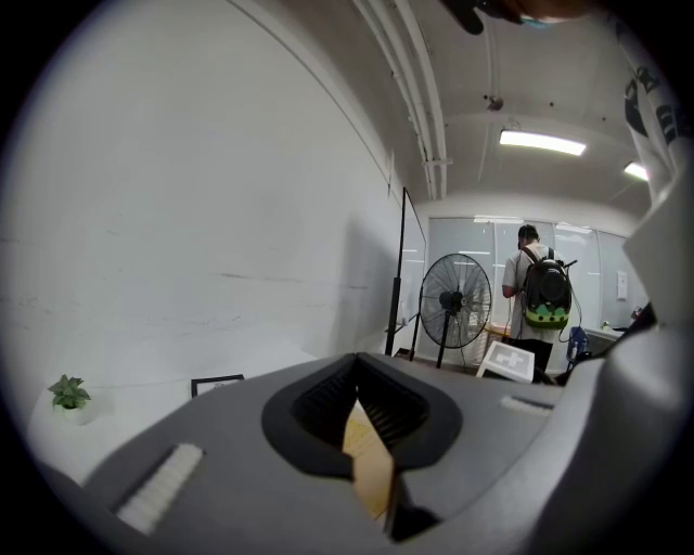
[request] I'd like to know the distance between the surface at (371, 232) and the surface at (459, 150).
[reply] ~300 centimetres
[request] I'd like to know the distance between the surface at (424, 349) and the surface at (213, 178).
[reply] ~310 centimetres
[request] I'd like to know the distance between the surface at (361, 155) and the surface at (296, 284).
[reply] ~109 centimetres
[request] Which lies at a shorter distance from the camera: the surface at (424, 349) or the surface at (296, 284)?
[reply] the surface at (296, 284)
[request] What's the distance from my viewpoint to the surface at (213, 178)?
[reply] ~35 centimetres
